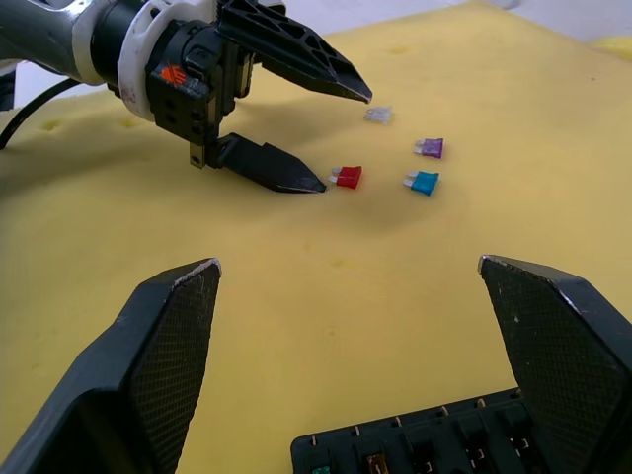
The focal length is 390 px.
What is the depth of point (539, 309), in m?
0.078
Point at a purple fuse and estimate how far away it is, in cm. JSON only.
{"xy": [431, 147], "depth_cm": 26.2}
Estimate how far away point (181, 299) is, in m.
0.076
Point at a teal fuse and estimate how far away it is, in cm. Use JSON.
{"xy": [425, 183], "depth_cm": 23.5}
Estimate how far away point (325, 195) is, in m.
0.235
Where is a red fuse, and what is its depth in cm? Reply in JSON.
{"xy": [346, 177], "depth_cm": 24.0}
